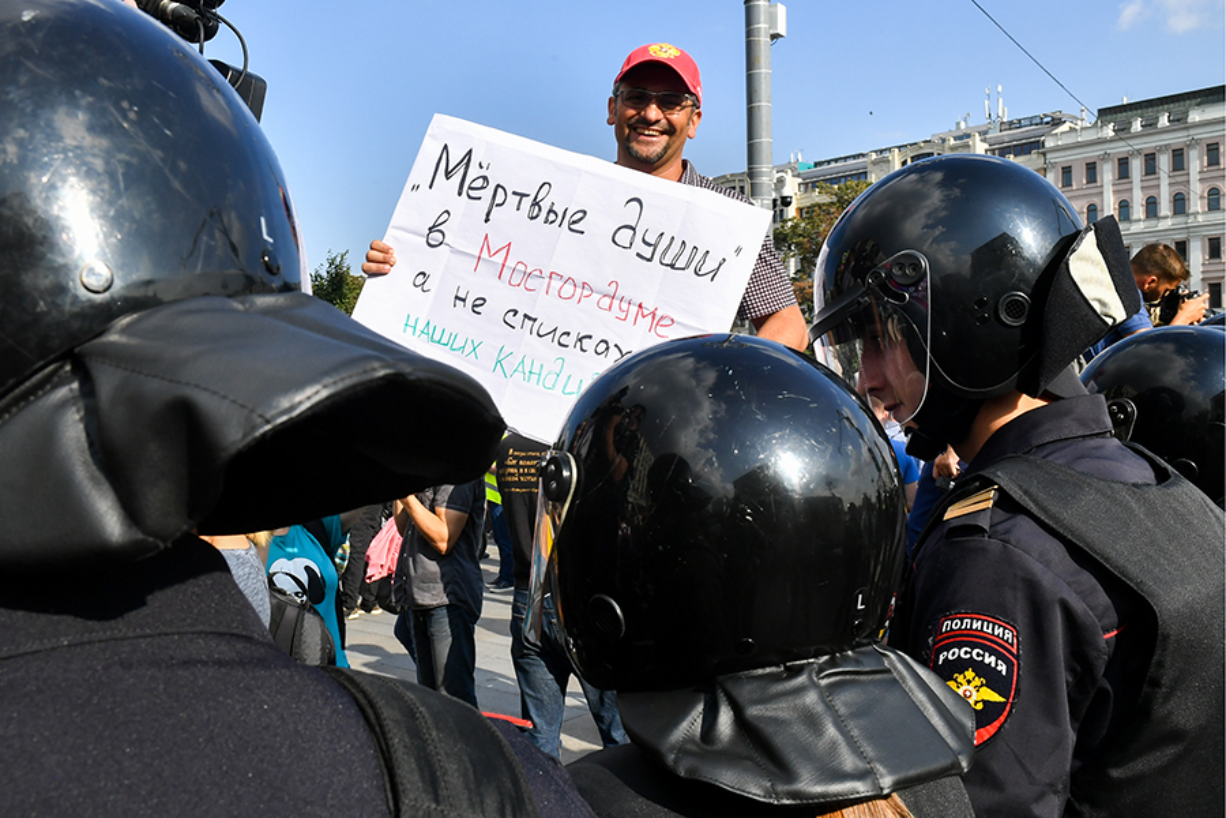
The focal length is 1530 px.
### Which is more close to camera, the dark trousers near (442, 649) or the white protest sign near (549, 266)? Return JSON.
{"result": "white protest sign"}

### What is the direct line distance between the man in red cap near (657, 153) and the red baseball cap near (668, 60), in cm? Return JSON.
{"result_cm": 20}

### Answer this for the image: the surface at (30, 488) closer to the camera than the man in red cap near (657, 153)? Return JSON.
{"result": true}

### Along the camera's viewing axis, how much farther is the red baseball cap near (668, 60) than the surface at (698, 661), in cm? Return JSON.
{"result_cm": 128}

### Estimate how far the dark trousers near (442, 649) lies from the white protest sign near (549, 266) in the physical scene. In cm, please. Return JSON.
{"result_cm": 153}

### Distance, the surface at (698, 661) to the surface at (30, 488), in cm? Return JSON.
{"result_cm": 86}

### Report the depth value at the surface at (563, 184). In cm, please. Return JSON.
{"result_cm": 317}

